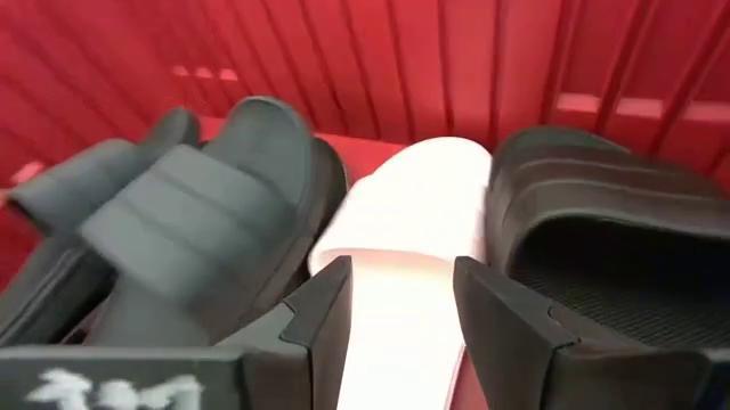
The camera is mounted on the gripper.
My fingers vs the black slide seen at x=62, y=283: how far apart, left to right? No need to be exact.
Left: 19 cm.
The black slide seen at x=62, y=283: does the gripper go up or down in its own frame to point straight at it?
Down.
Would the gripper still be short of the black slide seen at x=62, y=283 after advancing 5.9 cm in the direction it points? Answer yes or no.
Yes.
